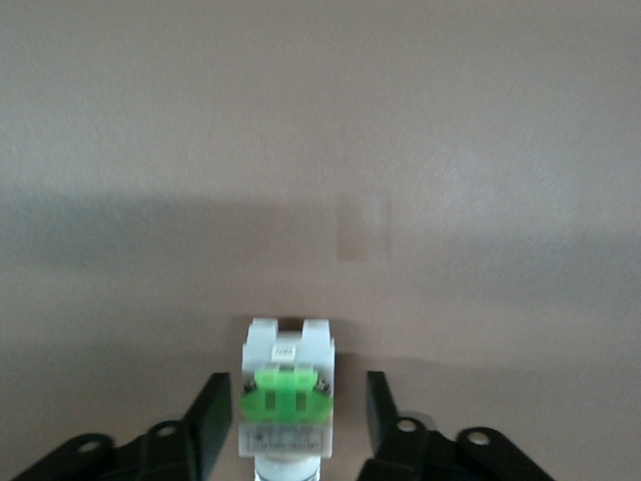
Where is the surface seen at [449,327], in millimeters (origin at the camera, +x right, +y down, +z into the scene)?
(56, 37, 173)

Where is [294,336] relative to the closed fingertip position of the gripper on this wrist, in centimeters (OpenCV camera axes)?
(-0.2, -2.4, 0.0)

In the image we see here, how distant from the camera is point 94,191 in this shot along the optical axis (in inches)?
6.48

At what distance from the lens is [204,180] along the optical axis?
0.542 feet

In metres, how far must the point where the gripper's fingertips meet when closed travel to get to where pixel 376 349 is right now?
0.038

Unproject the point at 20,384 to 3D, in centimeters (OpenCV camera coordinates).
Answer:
(-13.5, 6.2, 17.2)

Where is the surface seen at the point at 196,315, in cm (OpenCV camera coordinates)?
(-5.6, 3.1, 17.1)

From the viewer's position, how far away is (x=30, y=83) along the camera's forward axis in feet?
0.525

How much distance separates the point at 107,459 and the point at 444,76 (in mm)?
180

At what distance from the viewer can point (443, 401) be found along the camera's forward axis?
177 mm

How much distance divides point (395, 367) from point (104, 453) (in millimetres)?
116

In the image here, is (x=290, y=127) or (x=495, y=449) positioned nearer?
(x=495, y=449)

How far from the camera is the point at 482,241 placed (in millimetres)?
170

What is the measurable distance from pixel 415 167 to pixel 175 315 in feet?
0.402

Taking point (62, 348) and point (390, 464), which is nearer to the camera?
point (390, 464)

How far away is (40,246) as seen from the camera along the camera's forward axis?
166 mm

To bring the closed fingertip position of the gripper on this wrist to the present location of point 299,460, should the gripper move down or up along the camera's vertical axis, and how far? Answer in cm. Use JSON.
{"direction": "down", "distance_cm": 2.4}

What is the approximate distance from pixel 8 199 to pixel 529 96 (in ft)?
0.745

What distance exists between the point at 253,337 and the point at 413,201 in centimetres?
8.8

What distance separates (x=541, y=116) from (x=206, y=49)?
14.5 cm

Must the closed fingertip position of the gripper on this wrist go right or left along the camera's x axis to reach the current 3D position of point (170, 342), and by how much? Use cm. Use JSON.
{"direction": "left", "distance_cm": 5.7}

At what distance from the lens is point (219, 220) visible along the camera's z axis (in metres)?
0.167

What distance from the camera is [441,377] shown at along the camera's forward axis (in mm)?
176

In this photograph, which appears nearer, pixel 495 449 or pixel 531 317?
pixel 495 449

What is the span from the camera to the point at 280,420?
0.150 m
